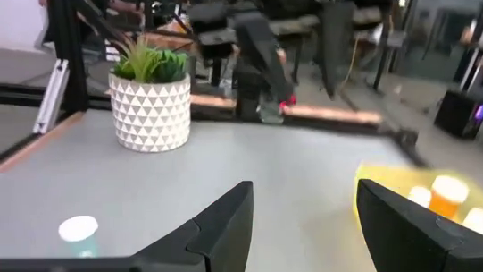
Compared with the jaws, the potted green plant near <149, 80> is further to the left in the image.
Direction to move the gripper sideways, toward the white cap near <80, 226>: left.
The vertical direction in the picture that takes the white cap near <80, 226> to the potted green plant is up.
